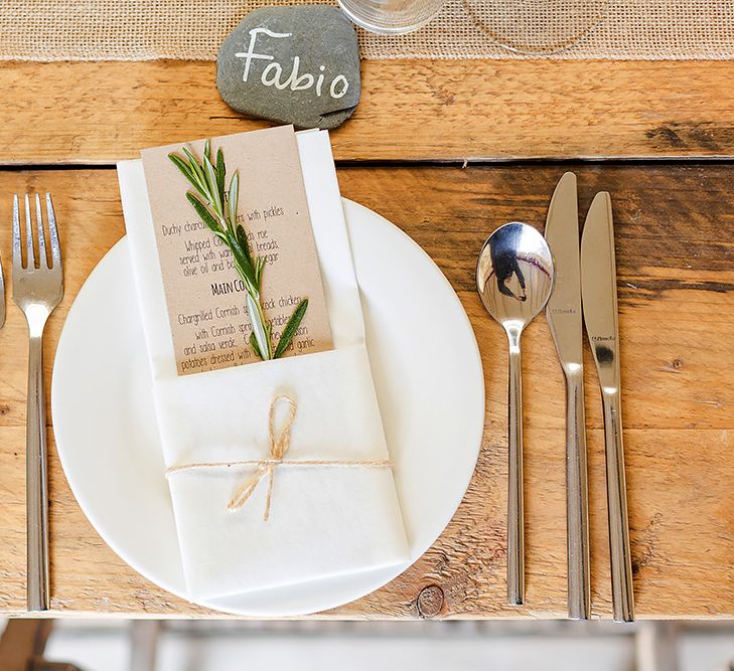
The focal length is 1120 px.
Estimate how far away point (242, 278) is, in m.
0.57
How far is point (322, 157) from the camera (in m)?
0.58
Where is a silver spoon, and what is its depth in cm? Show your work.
Location: (516, 309)
Edges: (516, 221), (516, 605)
Apparent size = 605 - 221 = 384 px
Real size ≈ 20.1 cm
Depth = focal length * real size / apparent size = 1120 * 20.1 / 384 = 58.6 cm
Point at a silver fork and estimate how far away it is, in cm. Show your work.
Location: (37, 311)
Edges: (37, 196), (37, 610)
Apparent size = 610 - 196 = 414 px
Real size ≈ 21.2 cm
Depth = focal length * real size / apparent size = 1120 * 21.2 / 414 = 57.4 cm
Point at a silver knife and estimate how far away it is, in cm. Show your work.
Location: (573, 374)
Edges: (564, 175), (582, 619)
Apparent size = sqrt((582 - 564)^2 + (619 - 175)^2) = 444 px
Real size ≈ 23.3 cm
Depth = focal length * real size / apparent size = 1120 * 23.3 / 444 = 58.8 cm
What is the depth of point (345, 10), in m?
0.62
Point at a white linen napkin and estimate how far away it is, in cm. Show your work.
Location: (239, 425)
Edges: (295, 581), (299, 135)
Apparent size = sqrt((299 - 295)^2 + (581 - 135)^2) = 446 px
Real size ≈ 21.7 cm
Depth = focal length * real size / apparent size = 1120 * 21.7 / 446 = 54.5 cm
